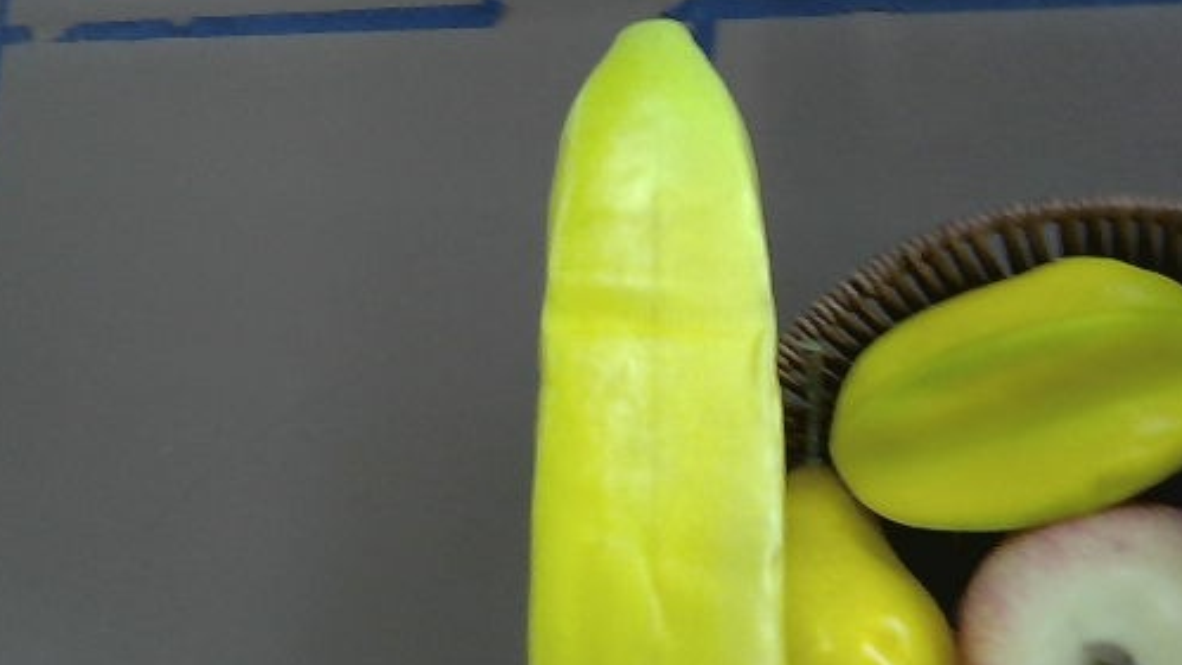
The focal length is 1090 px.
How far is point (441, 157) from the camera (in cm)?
45.2
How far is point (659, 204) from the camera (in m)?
0.144
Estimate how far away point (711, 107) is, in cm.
14.9
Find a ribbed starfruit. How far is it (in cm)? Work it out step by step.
Position in the image: (1038, 398)
Endpoints: (985, 287), (1065, 515)
Apparent span = √((1065 − 985)² + (515 − 287)²) = 242 px
True span ≈ 6.4 cm
Distance from the camera = focal length × true span / apparent span = 1090 × 6.4 / 242 = 28.8 cm
